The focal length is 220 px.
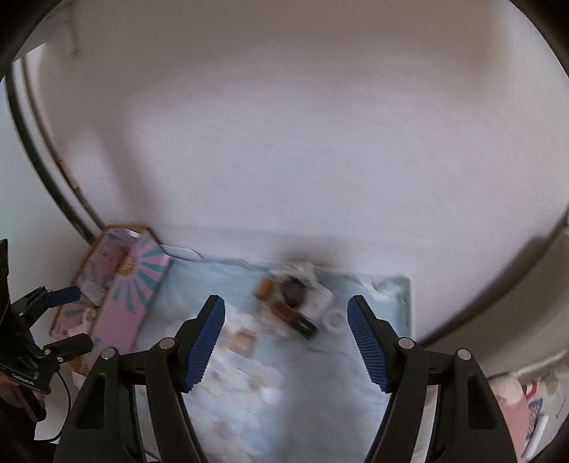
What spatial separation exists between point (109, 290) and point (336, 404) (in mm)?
397

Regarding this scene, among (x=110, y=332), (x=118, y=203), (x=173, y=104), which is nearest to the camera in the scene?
(x=173, y=104)

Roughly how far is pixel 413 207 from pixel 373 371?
0.20 metres

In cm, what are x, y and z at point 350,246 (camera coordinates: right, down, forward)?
(8.9, 1.1, 28.5)

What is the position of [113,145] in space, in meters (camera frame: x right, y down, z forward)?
(-0.240, -0.131, 0.220)

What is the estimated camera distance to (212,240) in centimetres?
34.3

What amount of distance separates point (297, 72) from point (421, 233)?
0.23 metres

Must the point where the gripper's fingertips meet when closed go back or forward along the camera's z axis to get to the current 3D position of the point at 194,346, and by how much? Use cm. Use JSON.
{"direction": "back", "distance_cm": 5.7}

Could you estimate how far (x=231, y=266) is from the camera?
392mm

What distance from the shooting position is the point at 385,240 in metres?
0.26

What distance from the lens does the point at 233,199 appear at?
10.52 inches

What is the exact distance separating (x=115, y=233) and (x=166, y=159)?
0.994ft

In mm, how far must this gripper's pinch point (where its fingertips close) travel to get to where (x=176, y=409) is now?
94

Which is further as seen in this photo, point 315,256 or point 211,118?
point 315,256

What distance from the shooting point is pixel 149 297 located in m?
0.35

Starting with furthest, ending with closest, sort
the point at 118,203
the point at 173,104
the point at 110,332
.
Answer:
the point at 118,203
the point at 110,332
the point at 173,104

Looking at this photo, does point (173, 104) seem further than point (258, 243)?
No

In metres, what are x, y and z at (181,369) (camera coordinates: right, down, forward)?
(-0.036, 0.046, 0.061)

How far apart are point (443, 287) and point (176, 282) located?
0.49m

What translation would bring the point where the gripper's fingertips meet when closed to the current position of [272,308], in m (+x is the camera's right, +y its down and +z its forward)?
(-0.018, 0.073, 0.199)

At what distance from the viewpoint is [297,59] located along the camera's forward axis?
131 millimetres

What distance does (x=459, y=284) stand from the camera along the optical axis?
0.918 ft

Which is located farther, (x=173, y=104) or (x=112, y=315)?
(x=112, y=315)

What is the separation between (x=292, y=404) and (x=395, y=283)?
0.25 meters

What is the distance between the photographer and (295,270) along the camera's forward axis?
1.149 feet

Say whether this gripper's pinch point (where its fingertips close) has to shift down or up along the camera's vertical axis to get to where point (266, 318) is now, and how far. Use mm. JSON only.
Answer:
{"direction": "down", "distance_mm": 90}

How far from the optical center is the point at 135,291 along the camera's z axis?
320mm
